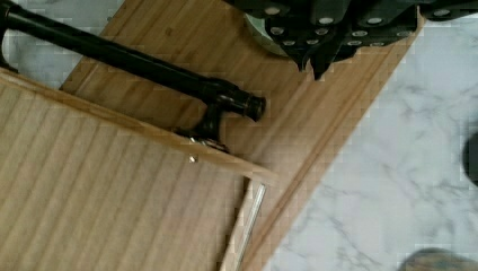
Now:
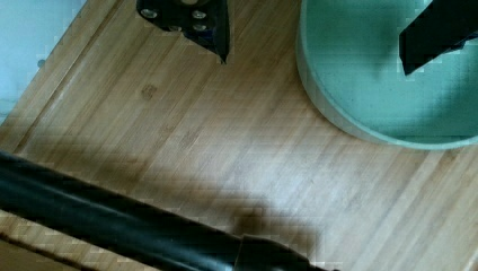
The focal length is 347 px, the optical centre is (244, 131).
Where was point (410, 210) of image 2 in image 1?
[302, 96]
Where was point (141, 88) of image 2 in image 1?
[164, 29]
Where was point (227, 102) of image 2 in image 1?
[209, 38]
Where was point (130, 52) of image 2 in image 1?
[159, 11]
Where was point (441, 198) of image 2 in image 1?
[318, 90]
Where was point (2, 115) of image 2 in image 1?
hidden
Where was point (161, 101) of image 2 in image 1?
[175, 36]
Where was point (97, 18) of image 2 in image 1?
out of view
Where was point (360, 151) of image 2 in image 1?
[277, 66]
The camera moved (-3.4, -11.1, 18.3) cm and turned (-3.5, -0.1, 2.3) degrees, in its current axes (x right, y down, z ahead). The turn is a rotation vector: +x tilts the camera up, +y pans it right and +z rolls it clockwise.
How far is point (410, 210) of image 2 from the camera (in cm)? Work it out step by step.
Same point in image 1: (302, 96)
Lens distortion: small
With the camera's turn undone = (302, 96) rotated by (3.5, 0.1, -2.3) degrees = (301, 72)
Shift in y = 72 − 210 = -138 px
Pixels from centre = 72 − 131 = -59 px
Depth = (focal length × move down − pixels from centre × move ahead) ÷ shift = (347 × (-11.1) − (-59) × 18.3) ÷ (-138) = (-3851.7 − (-1079.7)) ÷ (-138) = -2772 ÷ (-138) = 20.1 cm
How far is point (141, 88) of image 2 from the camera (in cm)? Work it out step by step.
Same point in image 1: (164, 29)
Lens distortion: small
With the camera's turn undone = (164, 29) rotated by (3.5, 0.1, -2.3) degrees = (159, 9)
Shift in y = 9 − 88 = -79 px
Pixels from centre = 9 − 131 = -122 px
Depth = (focal length × move down − pixels from centre × move ahead) ÷ shift = (347 × (-11.1) − (-122) × 18.3) ÷ (-79) = (-3851.7 − (-2232.6)) ÷ (-79) = -1619.1 ÷ (-79) = 20.5 cm
